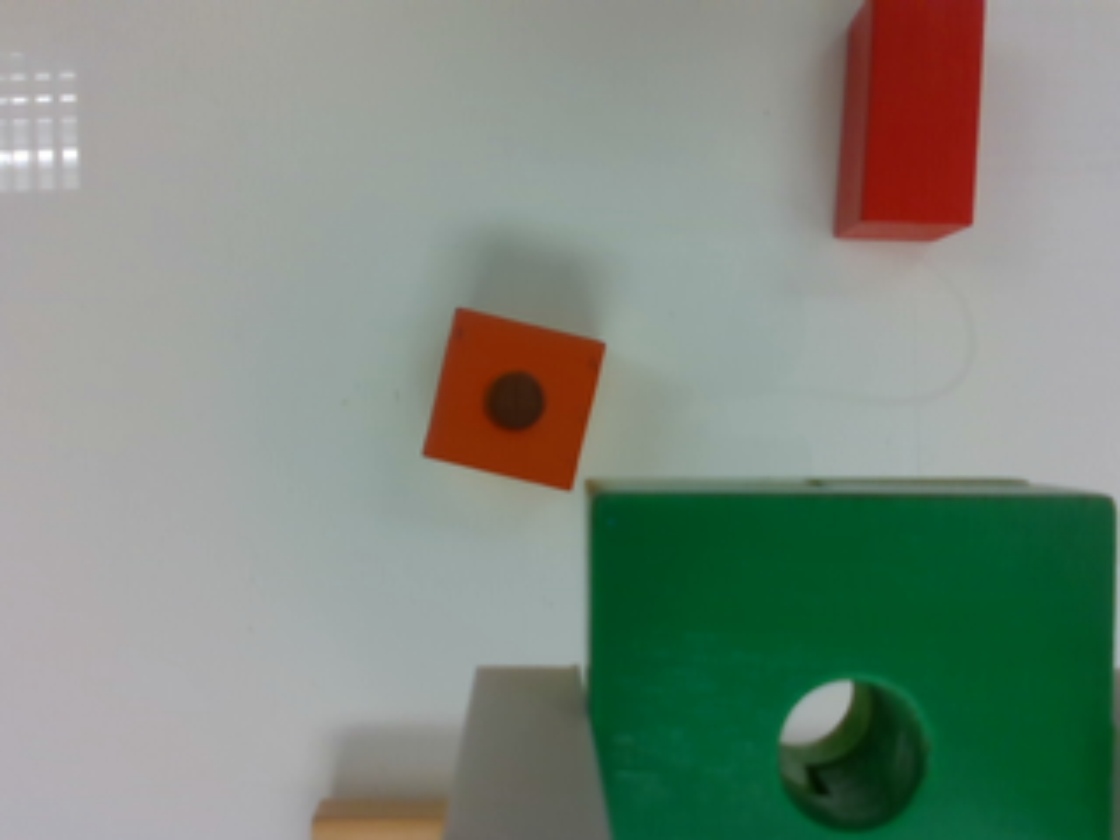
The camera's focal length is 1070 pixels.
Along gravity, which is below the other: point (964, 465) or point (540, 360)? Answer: point (964, 465)
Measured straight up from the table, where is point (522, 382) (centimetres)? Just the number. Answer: 3.0
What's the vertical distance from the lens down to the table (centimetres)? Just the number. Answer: 29.1
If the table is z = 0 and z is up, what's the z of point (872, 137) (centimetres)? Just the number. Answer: 2.6
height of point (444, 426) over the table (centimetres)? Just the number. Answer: 3.2
